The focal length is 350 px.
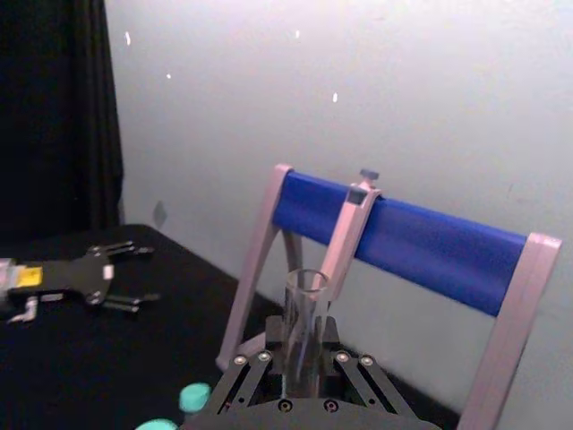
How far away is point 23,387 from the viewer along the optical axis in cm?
40.6

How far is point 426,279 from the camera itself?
31.4cm

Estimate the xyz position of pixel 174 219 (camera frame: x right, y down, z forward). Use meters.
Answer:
(-0.265, 0.011, 0.846)

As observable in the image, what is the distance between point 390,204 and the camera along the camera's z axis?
0.346 m

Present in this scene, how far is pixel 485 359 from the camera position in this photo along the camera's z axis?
0.275 metres

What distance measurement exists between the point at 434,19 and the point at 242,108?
13.26 inches

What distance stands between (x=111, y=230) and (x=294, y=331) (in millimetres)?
855

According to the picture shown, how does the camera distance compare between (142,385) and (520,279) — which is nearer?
(520,279)

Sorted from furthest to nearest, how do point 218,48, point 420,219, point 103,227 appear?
point 103,227, point 218,48, point 420,219

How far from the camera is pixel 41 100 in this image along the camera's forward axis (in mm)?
843

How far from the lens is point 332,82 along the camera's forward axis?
48.9cm

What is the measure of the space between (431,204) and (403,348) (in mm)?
207

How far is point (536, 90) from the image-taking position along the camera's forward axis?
338mm

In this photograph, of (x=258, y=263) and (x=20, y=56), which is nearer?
(x=258, y=263)

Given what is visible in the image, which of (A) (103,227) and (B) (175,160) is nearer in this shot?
(B) (175,160)

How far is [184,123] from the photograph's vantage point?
746 millimetres

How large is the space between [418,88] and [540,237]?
0.741 ft

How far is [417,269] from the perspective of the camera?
1.050 ft

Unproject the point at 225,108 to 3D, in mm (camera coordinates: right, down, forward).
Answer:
(-110, -197, 652)

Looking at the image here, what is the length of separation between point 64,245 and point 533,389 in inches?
33.63

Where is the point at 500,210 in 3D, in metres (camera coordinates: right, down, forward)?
(0.232, -0.005, 0.376)

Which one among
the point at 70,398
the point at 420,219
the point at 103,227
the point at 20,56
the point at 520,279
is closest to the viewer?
the point at 520,279

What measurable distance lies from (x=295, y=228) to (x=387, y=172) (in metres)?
0.146
